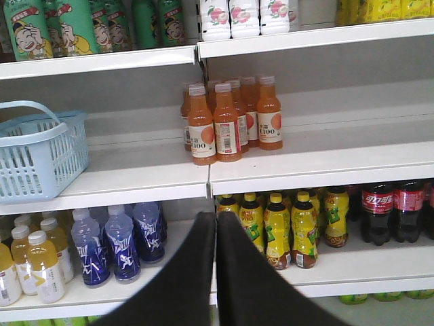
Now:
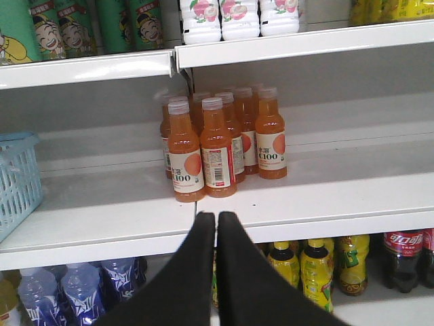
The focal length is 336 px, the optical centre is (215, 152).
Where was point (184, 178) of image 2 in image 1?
[201, 146]
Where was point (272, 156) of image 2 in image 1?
[270, 131]
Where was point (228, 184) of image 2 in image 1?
[235, 151]
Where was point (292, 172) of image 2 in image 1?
[287, 145]
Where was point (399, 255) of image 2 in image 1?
[373, 213]
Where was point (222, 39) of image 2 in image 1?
[231, 37]
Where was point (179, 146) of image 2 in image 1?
[197, 120]
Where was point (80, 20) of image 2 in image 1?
[122, 23]
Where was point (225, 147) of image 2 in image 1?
[233, 122]
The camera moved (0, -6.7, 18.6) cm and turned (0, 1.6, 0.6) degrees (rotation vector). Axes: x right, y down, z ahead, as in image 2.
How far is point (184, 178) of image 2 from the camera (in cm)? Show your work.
Same point in image 1: (201, 146)
Lens distortion: small
Without the rotation = (201, 146) rotated by (0, -1.6, -0.6) degrees = (192, 146)
Disparity in y = 146 - 178 = -32 px
Pixels from centre = 146 - 152 = -6 px
Depth = (focal length * move down - pixels from centre * move ahead) / disparity = (336 * (-6.7) - (-6) * 18.6) / (-32) = (-2251.2 - (-111.6)) / (-32) = -2139.6 / (-32) = 66.9 cm
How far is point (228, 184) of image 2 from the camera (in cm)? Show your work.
Same point in image 1: (235, 151)
Lens distortion: small
Without the rotation = (235, 151) rotated by (0, -1.6, -0.6) degrees = (226, 151)
Disparity in y = 151 - 184 = -33 px
Pixels from centre = 151 - 152 = -1 px
Depth = (focal length * move down - pixels from centre * move ahead) / disparity = (336 * (-6.7) - (-1) * 18.6) / (-33) = (-2251.2 - (-18.6)) / (-33) = -2232.6 / (-33) = 67.7 cm
